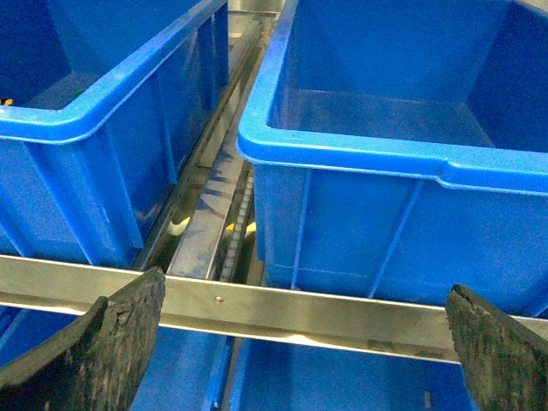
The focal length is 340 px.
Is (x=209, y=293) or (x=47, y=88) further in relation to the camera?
(x=47, y=88)

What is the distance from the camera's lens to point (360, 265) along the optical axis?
26.4 centimetres

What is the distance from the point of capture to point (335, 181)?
20.2cm

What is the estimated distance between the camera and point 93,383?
2.48 inches

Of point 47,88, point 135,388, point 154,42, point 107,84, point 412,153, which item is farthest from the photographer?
point 47,88

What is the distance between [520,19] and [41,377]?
2.083ft

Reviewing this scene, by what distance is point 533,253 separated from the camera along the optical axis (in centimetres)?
22.1

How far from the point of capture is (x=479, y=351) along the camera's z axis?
8.6cm

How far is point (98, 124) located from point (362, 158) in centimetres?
16.4

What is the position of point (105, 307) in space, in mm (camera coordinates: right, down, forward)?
(-40, 23, 81)

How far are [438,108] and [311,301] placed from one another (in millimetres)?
490

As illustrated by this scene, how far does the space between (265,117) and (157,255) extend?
0.619 feet

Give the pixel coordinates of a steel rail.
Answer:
[282, 309]

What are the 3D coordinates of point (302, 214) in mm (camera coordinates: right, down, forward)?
(20, 3, 226)

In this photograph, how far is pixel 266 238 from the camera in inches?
10.17

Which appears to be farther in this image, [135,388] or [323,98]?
[323,98]

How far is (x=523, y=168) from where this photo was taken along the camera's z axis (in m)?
0.17

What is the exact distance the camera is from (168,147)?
0.36 metres
